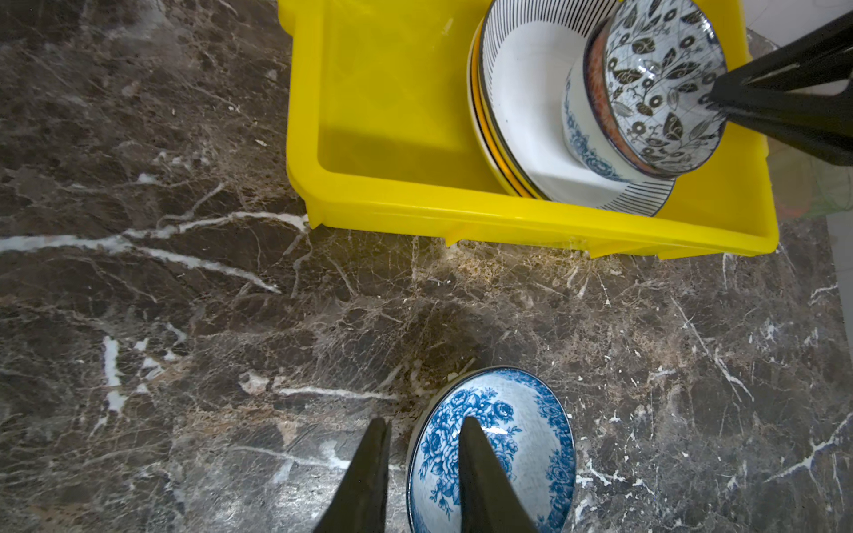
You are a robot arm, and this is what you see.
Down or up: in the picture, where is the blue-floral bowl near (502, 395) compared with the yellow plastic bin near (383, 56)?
down
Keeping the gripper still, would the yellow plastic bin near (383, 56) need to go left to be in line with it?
No.
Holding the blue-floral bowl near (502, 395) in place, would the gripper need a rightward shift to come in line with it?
Yes.
